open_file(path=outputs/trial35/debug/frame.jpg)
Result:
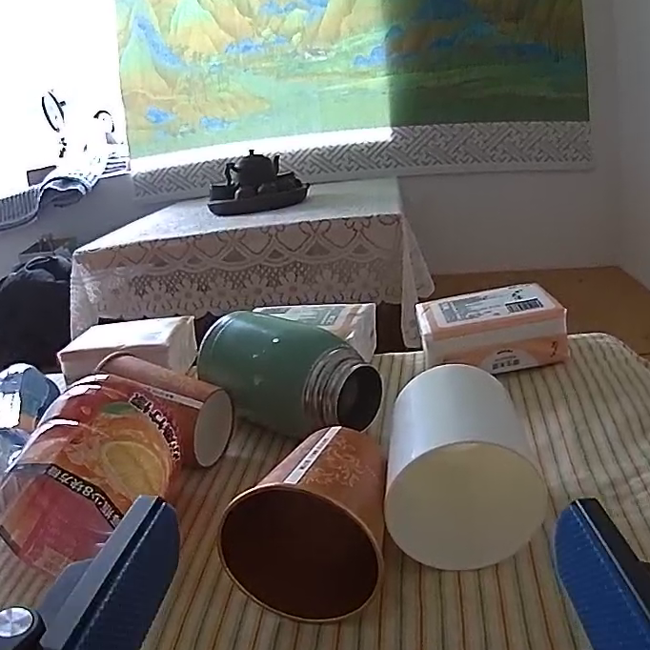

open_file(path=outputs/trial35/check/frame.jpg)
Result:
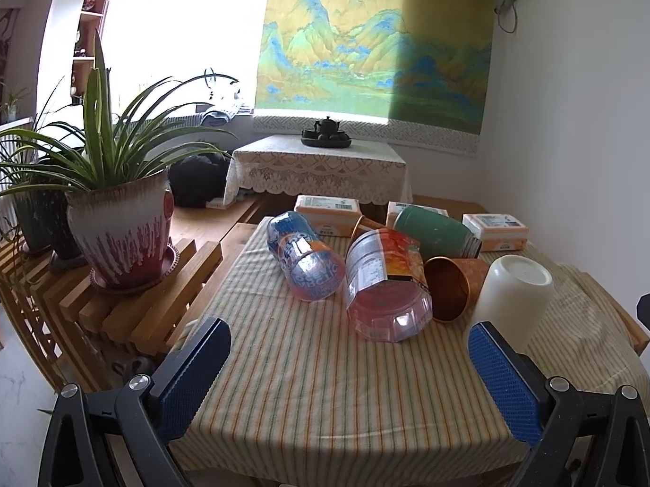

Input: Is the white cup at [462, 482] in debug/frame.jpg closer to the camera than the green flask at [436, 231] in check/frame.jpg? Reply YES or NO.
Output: YES
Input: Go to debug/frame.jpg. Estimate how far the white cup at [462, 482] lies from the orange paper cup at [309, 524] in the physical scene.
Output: 0.071 m
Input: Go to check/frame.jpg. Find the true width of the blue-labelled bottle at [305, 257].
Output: 0.058 m
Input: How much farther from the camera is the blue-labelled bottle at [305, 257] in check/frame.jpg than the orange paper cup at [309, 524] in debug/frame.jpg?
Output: 0.055 m
